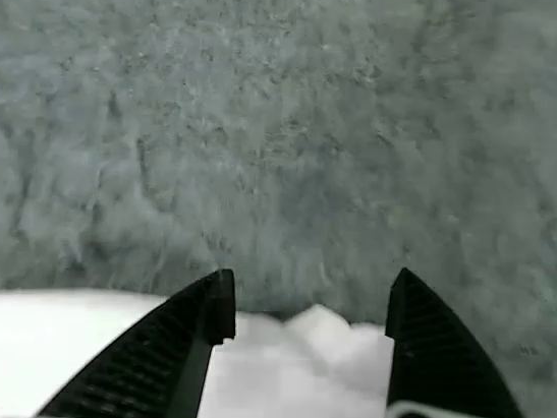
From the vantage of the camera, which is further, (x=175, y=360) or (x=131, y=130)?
(x=131, y=130)

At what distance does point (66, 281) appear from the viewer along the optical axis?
0.17 meters

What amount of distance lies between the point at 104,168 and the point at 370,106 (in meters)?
0.10

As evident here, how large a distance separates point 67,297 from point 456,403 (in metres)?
0.14

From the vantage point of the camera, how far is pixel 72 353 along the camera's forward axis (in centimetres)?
16.9

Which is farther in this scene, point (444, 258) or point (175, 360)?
point (444, 258)

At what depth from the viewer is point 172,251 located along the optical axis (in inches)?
6.72

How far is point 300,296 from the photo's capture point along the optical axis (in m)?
0.18

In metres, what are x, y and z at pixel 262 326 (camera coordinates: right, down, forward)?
(-0.006, 0.045, 0.178)

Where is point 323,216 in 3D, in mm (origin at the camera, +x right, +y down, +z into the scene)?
(17, 3, 178)

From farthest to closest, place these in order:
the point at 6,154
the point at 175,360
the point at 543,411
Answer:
the point at 543,411 > the point at 6,154 > the point at 175,360

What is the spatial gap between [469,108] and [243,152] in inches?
3.51

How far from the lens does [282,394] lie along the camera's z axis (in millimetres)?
180

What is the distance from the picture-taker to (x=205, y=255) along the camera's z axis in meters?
0.17

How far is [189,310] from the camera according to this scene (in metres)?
0.11

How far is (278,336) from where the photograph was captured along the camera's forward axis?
0.586 feet

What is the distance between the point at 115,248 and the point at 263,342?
0.07 meters
